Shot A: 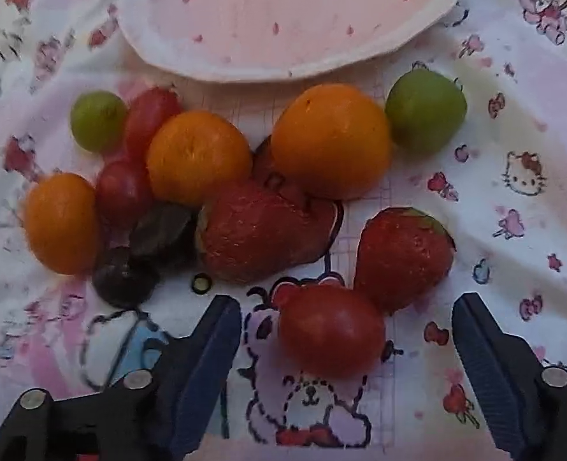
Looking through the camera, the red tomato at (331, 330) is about 4.3 in away.
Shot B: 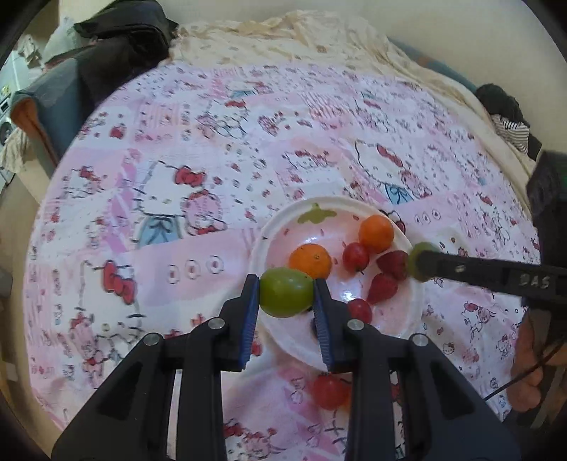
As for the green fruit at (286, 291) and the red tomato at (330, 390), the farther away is the red tomato.
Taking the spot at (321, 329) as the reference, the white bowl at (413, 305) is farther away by 4.7 in.
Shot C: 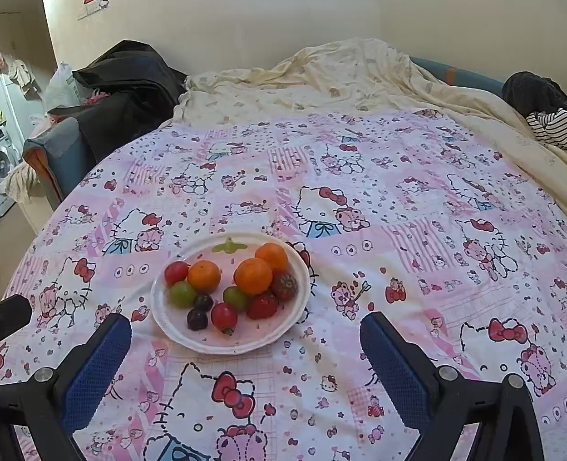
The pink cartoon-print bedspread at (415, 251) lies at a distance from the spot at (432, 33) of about 52.7 in.
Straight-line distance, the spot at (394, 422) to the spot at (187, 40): 69.7 in.
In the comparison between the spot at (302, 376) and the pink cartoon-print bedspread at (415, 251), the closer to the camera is the spot at (302, 376).
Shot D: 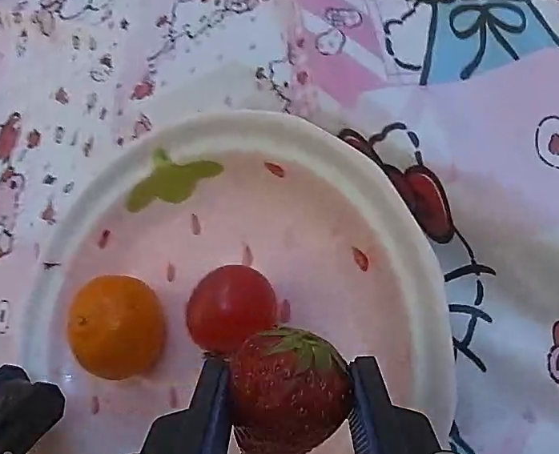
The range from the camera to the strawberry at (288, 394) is 4.0 in.
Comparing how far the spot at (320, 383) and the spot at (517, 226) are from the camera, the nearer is the spot at (320, 383).
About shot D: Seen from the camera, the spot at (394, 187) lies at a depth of 5.8 in.
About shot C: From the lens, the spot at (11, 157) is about 66.8 in away.
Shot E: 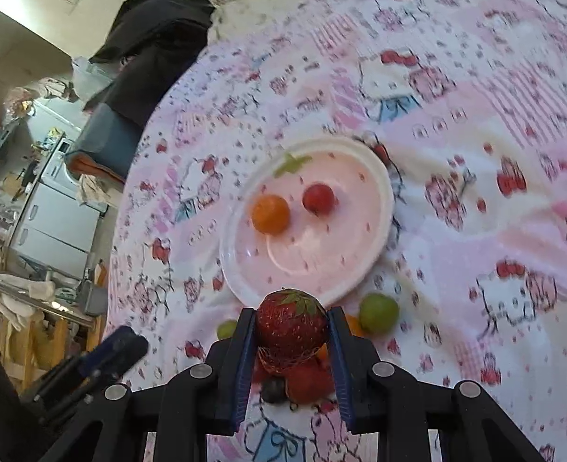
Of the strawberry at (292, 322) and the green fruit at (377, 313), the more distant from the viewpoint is the green fruit.
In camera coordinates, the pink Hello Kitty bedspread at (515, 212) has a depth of 6.7 in.
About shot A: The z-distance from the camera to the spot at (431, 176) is 5.7 in.
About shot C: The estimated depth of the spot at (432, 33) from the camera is 39.3 in.
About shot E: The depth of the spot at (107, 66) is 35.9 in.
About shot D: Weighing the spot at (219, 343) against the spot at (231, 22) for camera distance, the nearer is the spot at (219, 343).
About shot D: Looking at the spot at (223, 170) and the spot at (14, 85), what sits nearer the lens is the spot at (223, 170).
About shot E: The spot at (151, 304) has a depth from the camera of 15.8 in.
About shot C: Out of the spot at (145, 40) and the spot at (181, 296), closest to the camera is the spot at (181, 296).
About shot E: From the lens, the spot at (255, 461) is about 7.6 in away.
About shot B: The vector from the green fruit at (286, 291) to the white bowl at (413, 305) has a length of 7.0 in.
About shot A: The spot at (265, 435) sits 4.6 in from the camera.
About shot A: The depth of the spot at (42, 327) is 5.6 in.
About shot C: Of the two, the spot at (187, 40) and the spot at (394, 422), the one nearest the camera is the spot at (394, 422).
